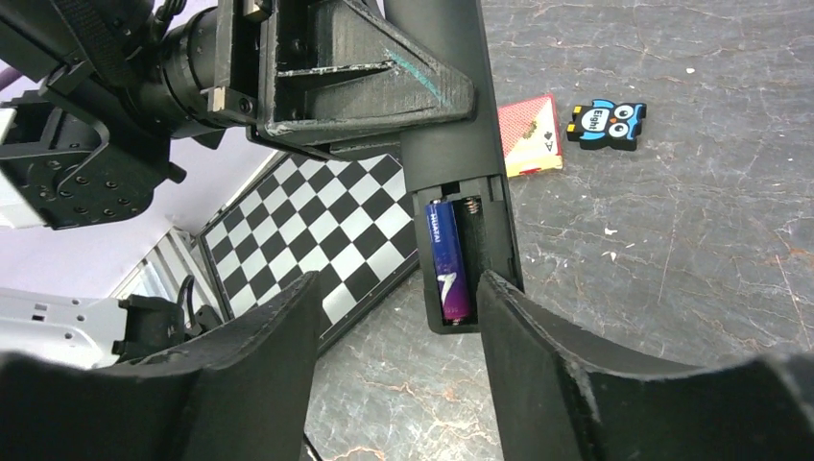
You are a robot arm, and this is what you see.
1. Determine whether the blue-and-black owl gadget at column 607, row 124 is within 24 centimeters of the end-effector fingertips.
No
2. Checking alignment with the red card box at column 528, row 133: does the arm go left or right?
Right
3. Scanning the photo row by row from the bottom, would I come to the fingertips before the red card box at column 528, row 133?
Yes
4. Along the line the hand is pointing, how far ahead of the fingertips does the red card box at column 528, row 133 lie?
About 11.4 inches
